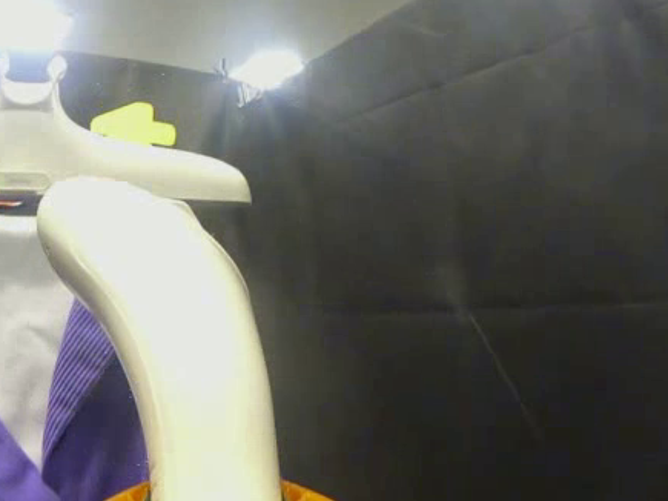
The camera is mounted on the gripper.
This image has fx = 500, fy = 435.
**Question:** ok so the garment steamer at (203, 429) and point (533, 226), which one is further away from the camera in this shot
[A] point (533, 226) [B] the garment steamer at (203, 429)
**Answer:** [A] point (533, 226)

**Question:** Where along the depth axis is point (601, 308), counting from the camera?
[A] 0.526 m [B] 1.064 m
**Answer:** [A] 0.526 m

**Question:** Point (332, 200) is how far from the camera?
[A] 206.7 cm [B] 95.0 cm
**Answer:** [B] 95.0 cm

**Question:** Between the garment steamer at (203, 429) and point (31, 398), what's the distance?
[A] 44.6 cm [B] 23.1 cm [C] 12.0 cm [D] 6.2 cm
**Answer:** [B] 23.1 cm

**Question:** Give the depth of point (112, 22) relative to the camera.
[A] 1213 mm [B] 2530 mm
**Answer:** [B] 2530 mm

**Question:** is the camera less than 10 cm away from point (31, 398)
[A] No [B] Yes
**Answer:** [A] No

